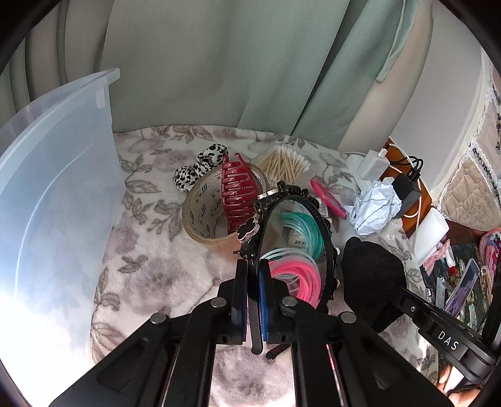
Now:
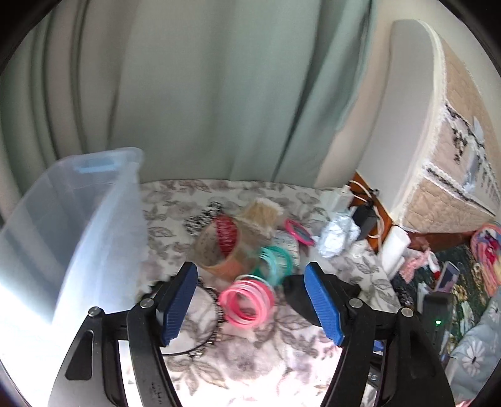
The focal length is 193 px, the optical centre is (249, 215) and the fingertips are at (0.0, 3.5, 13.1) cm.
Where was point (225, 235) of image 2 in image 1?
[233, 188]
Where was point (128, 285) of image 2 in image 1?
[91, 261]
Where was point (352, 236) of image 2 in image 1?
[393, 210]
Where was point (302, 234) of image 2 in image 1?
[332, 200]
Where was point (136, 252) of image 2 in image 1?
[106, 213]
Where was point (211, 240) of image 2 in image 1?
[210, 198]
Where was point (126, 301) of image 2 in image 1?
[87, 282]
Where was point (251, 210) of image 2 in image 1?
[267, 161]
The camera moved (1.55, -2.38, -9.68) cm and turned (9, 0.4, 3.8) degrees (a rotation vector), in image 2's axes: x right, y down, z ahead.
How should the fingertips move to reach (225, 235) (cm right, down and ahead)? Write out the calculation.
Match in image 1: (233, 188)
Lens distortion: small
Corrected for the turn = (233, 188) rotated by (-9, -0.4, -3.8) degrees = (231, 220)
Shift in y = 220 - 235 = -15 px
Pixels from centre = 220 - 215 = 5 px
Depth = (focal length * move down - pixels from centre * move ahead) / shift = (193 * (-2.38) - 5 * (-9.68)) / (-15) = (-459.34 - (-48.4)) / (-15) = -410.94 / (-15) = 27.4 cm
Right of the camera = (x - centre x) * depth / focal length = (225 - 249) * 27.4 / 193 = -3.4 cm
Down from the camera = (y - centre y) * depth / focal length = (235 - 215) * 27.4 / 193 = 2.8 cm
Offset = (right, down, depth) - fingertips = (-3.4, 2.8, 27.4) - (0.0, 3.5, 13.1) = (-3.4, -0.7, 14.3) cm
Between the fingers? no
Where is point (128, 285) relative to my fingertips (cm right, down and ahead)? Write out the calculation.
Match in image 1: (91, 261)
Lens distortion: too large to triangulate
Depth by eye ~ 21.4 cm
Right of the camera ~ -16.6 cm
Down from the camera ~ 9.7 cm
Offset = (right, down, depth) - fingertips = (-16.6, 9.7, 21.4) - (0.0, 3.5, 13.1) = (-16.6, 6.2, 8.3) cm
Between the fingers? no
